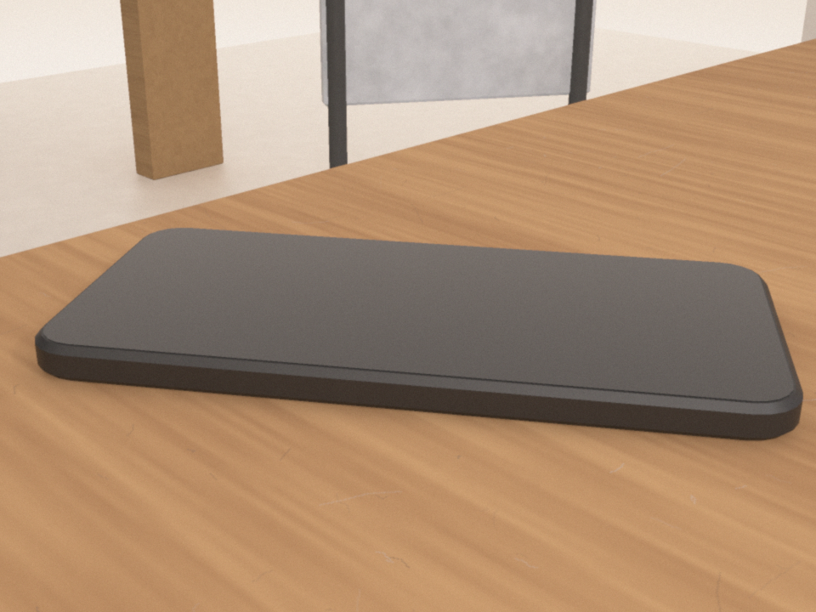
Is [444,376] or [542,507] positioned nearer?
[542,507]

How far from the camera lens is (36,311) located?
0.260 metres

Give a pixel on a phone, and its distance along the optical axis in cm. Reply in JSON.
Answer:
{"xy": [437, 331], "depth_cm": 23.2}

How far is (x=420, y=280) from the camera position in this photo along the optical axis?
0.844 feet

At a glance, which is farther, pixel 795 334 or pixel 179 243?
pixel 179 243

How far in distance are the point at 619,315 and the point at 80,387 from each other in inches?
4.51

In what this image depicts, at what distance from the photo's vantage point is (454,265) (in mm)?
266

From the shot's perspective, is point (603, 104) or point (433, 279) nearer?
point (433, 279)

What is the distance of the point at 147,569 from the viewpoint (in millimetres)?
171

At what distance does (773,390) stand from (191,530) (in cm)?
11.0

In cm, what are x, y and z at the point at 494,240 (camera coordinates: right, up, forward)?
(2.4, 1.8, 30.7)

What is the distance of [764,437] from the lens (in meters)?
0.206

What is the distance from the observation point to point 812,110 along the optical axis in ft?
1.471

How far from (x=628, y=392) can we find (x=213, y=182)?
322.2cm

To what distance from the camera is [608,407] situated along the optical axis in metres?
0.208

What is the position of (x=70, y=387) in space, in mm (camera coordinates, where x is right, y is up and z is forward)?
(-69, -17, 226)

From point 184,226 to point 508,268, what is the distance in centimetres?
10.2

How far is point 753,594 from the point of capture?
0.545 ft
